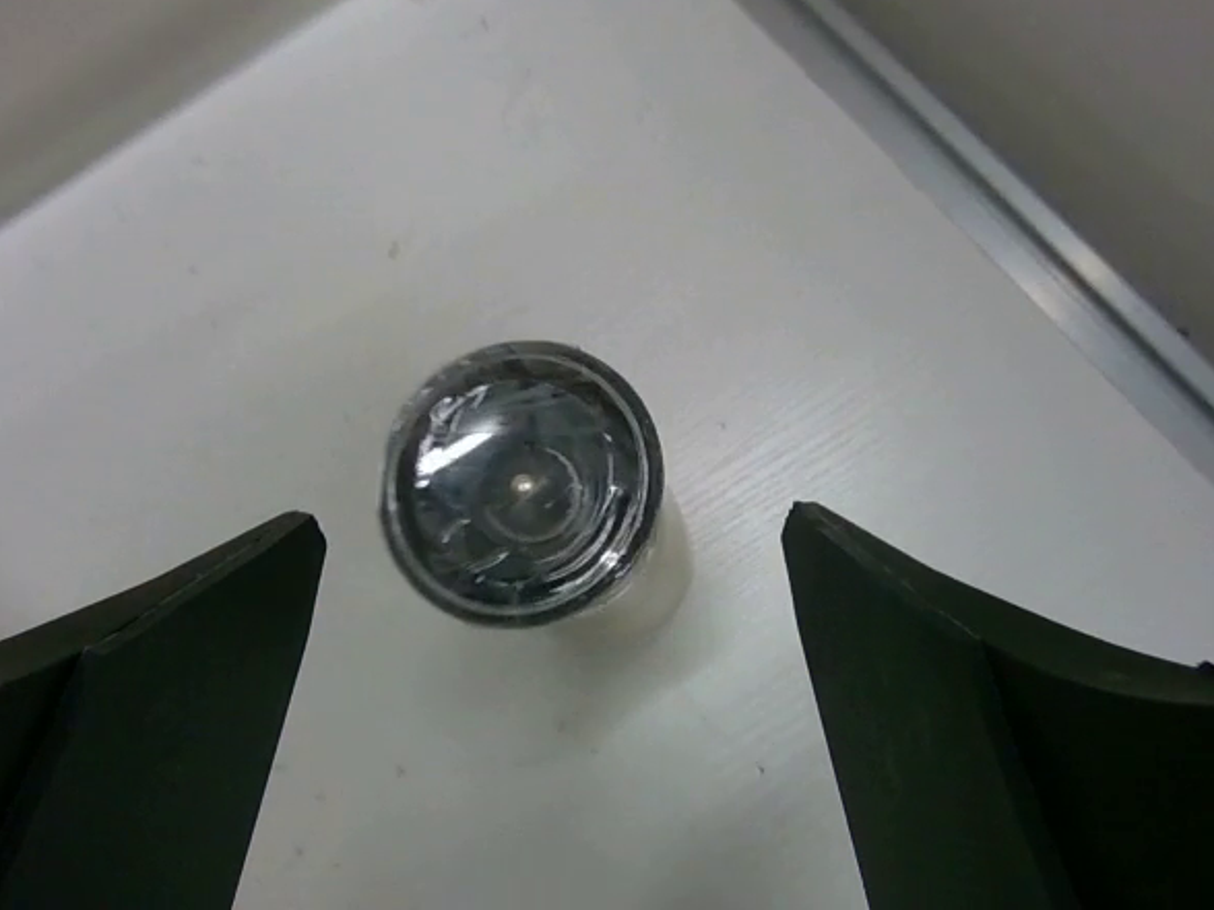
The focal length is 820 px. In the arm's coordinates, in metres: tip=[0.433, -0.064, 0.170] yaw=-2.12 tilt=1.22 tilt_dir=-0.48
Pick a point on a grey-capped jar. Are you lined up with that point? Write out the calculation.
Grey-capped jar: pixel (523, 483)
Spot straight below the gripper: (572, 546)
Error right in the picture ≈ -0.011 m
Error up in the picture ≈ 0.013 m
Picture right, in the arm's axes = (cos(yaw), sin(yaw)) = (cos(-2.12), sin(-2.12)) = (-0.522, -0.853)
Picture up, in the arm's axes = (-sin(yaw), cos(yaw)) = (0.853, -0.522)
Move = error right × picture right + error up × picture up = -0.011 × (-0.522, -0.853) + 0.013 × (0.853, -0.522) = (0.017, 0.003) m
New position = tip + move = (0.433, -0.064) + (0.017, 0.003) = (0.450, -0.061) m
Length of the move = √(0.017² + 0.003²) = 0.017 m
Lined up (within 0.02 m)? 0.017 < 0.02, so yes
